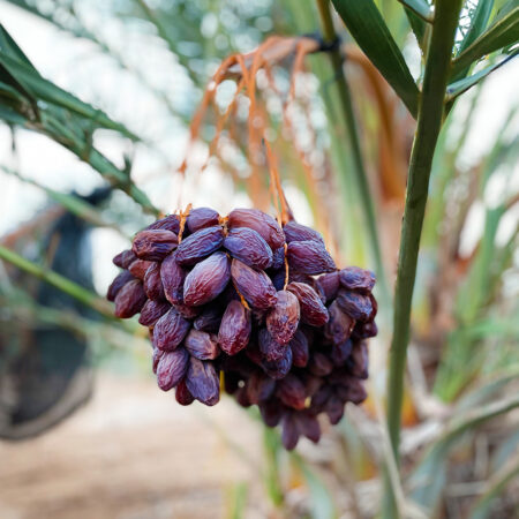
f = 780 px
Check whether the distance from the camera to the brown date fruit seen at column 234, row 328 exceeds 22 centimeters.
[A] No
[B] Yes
B
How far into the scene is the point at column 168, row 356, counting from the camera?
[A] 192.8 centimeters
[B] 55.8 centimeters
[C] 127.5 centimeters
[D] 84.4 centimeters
B
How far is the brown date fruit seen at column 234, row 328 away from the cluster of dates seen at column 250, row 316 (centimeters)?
2.3 centimeters
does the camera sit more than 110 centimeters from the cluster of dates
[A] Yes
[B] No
B
